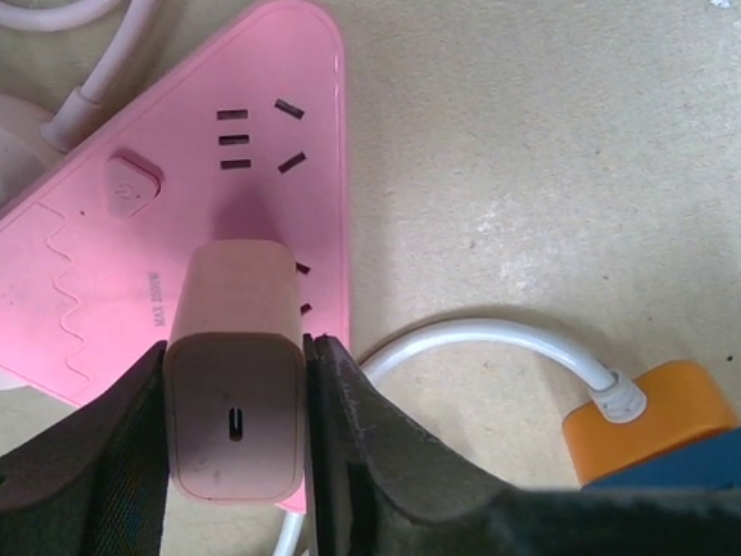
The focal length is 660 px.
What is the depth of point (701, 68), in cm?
17.5
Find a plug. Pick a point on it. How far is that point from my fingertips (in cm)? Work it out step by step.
Where the fingertips would meet: pixel (242, 320), depth ≈ 14.8 cm
Plug: pixel (233, 359), depth ≈ 12.0 cm
Forward = object depth - fingertip depth = 12.0 - 14.8 = -2.8 cm
Right of the fingertips ≈ 0.0 cm
Down from the fingertips ≈ 0.2 cm
Straight-line distance = √(forward² + right² + down²) = √((-2.8)² + 0.0² + 0.2²) = 2.8 cm
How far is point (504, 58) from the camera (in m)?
0.18
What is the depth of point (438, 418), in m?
0.23
